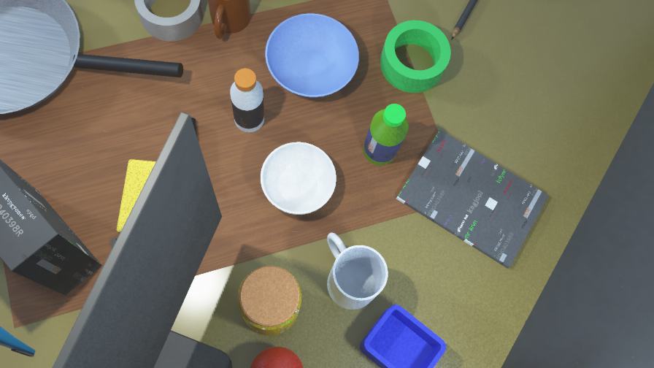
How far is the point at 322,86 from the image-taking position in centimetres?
104.1

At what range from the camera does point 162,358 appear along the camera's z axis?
2.915 ft

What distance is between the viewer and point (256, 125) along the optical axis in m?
0.995

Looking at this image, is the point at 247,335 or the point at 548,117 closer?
the point at 247,335

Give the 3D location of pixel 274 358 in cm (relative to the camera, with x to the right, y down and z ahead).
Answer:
(-7.0, 23.3, 84.7)

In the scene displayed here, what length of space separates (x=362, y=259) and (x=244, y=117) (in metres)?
0.277

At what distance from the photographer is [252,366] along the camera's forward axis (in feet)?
2.805

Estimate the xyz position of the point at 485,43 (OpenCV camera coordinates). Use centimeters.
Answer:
(27.3, -24.3, 109.7)

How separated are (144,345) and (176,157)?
250 millimetres

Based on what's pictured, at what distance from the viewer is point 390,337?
3.044 ft

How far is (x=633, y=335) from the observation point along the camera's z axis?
607 millimetres

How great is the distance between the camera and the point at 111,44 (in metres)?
1.043

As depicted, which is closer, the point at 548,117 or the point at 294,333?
the point at 294,333

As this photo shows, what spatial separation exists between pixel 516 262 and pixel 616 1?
53.1 centimetres

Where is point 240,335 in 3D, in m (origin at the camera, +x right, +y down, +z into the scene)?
(-0.125, 0.218, 0.916)

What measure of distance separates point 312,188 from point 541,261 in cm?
37.4

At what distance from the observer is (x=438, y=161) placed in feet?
3.316

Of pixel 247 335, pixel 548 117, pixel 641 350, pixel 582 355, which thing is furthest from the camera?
pixel 548 117

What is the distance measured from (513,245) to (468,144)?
17.8cm

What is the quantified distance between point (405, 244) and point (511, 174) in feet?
0.680

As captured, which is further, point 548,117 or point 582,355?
point 548,117

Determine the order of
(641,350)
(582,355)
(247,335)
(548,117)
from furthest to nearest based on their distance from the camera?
(548,117), (247,335), (582,355), (641,350)

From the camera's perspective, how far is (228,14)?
1.014 m
